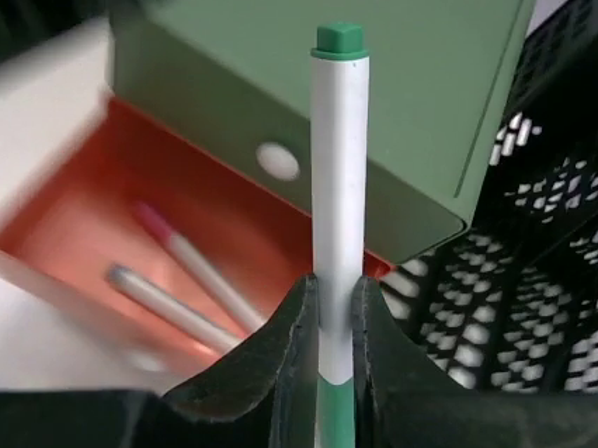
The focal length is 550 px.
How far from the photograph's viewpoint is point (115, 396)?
0.116 feet

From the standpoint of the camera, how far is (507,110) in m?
0.336

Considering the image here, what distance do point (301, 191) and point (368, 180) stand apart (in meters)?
0.045

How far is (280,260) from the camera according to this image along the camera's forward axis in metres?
0.368

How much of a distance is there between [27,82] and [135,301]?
0.213 metres

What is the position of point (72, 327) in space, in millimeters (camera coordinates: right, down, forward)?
(-149, 69, 383)

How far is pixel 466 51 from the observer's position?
297 millimetres

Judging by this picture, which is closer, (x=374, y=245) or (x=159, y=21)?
(x=159, y=21)

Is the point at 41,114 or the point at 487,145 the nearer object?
the point at 487,145

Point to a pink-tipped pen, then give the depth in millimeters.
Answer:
(184, 252), 342 millimeters

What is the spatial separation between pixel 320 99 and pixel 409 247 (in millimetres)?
192

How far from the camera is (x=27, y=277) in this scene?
276 millimetres

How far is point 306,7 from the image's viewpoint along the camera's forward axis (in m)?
0.263

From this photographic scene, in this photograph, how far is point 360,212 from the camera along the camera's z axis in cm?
12.9

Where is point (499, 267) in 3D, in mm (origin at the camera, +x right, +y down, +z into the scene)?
(198, 43, 530)

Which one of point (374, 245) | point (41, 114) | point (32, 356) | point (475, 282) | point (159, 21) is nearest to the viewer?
point (159, 21)

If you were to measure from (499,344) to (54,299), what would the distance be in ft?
1.241

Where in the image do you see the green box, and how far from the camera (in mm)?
(423, 38), 287 mm

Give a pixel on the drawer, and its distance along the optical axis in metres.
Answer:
(94,236), 0.332 metres

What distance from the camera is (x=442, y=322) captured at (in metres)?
0.485

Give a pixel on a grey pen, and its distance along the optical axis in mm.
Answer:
[164, 306], 326 mm
